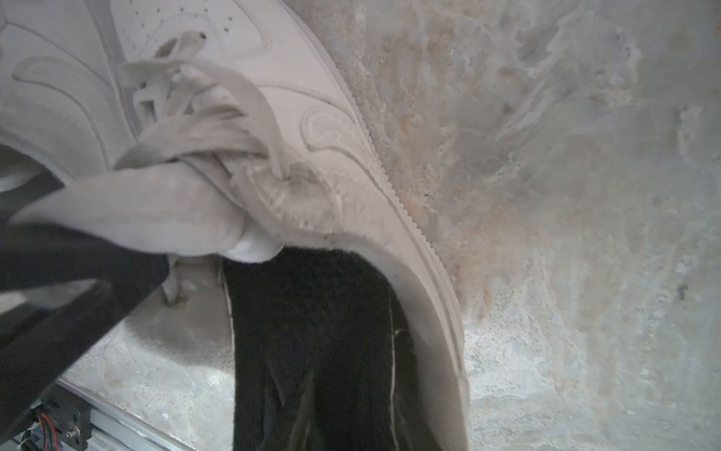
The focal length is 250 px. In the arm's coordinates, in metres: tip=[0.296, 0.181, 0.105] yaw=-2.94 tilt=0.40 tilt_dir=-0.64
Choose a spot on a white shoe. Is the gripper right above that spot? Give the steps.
White shoe: pixel (206, 41)
Going straight down, the gripper lands at: (386, 291)
Gap right in the image ≈ -0.067 m
Gap up in the image ≈ 0.124 m
Image right, in the arm's axes = (cos(yaw), sin(yaw)) = (cos(-2.94), sin(-2.94)) = (-0.980, -0.200)
Image up, in the arm's axes = (-sin(yaw), cos(yaw)) = (0.200, -0.980)
Move = gap right * image right + gap up * image up = -0.067 * (-0.980, -0.200) + 0.124 * (0.200, -0.980) = (0.090, -0.108) m
New position = tip + move = (0.296, 0.181) + (0.090, -0.108) = (0.386, 0.073) m
Distance to move = sqrt(0.090^2 + (-0.108)^2) = 0.141 m
Lined up (within 0.02 m)? 0.141 >= 0.02, so no
